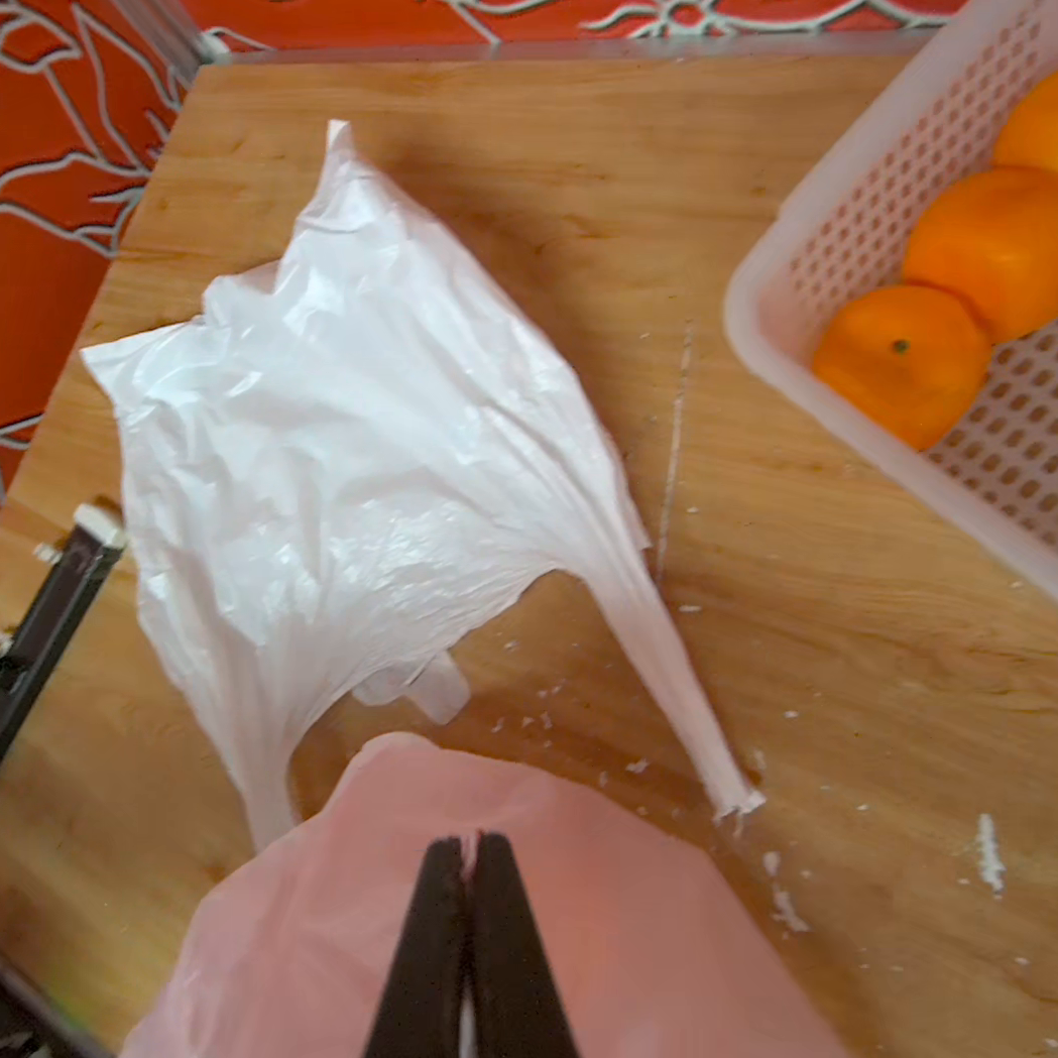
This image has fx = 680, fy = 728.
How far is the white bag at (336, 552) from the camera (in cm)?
44.1
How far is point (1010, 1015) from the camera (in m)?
0.285
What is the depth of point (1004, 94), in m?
0.337
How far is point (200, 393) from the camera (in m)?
0.540
